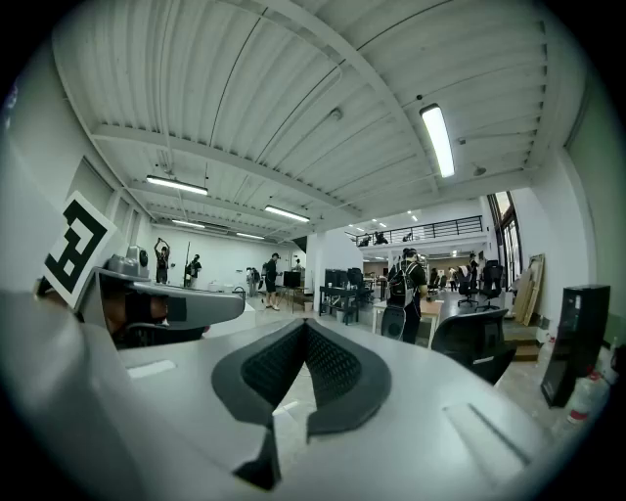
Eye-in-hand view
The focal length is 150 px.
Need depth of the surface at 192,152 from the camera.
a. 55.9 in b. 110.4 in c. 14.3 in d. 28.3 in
a. 55.9 in
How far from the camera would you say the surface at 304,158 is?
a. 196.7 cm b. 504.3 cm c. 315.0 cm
a. 196.7 cm
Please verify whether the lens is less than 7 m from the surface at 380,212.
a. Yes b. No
a. Yes
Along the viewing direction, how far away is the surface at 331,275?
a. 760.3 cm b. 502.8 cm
b. 502.8 cm
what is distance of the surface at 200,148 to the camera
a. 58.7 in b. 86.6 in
a. 58.7 in
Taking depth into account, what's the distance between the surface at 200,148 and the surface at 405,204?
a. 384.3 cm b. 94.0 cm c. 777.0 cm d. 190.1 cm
a. 384.3 cm
